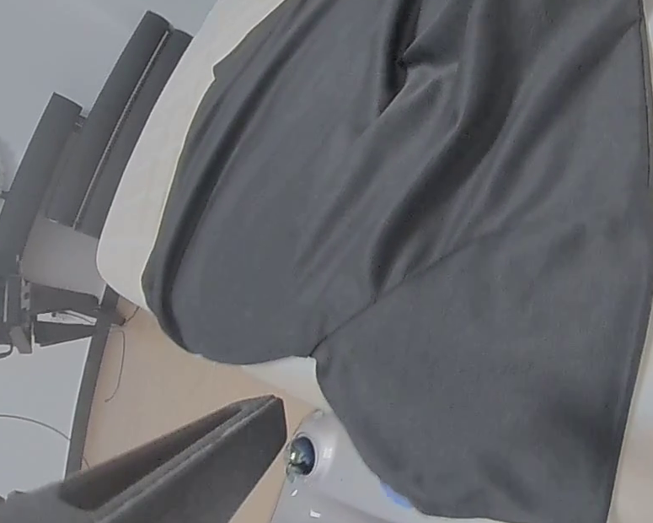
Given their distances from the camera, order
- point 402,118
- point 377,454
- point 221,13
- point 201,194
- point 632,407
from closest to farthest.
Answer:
point 632,407 → point 377,454 → point 402,118 → point 201,194 → point 221,13

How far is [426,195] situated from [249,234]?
189 millimetres

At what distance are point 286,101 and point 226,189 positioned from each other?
0.340ft

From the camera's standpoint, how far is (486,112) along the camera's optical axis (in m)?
0.181

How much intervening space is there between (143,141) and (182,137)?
35.6 cm

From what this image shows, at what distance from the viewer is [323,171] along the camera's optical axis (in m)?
0.285

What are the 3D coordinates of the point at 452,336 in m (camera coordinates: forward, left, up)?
(0.176, -0.050, -0.032)

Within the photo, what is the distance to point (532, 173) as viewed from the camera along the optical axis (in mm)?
165

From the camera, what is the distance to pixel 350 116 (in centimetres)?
28.0

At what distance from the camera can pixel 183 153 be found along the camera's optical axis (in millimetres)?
588

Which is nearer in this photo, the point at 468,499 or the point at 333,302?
the point at 468,499

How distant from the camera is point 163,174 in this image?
679 millimetres

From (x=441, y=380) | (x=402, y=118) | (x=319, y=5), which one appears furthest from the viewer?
(x=319, y=5)

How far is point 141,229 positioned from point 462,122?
604mm

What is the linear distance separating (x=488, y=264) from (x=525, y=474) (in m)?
0.083

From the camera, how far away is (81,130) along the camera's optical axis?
7.118 ft

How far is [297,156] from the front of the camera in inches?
12.94

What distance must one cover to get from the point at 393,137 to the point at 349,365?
12.2 cm

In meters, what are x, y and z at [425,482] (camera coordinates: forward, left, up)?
(0.179, -0.037, -0.096)

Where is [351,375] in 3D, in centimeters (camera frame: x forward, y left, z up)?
(21.5, -1.1, -5.5)

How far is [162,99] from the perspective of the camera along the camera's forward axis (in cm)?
98.6

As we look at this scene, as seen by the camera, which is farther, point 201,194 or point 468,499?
point 201,194

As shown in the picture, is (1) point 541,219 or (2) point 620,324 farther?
(1) point 541,219
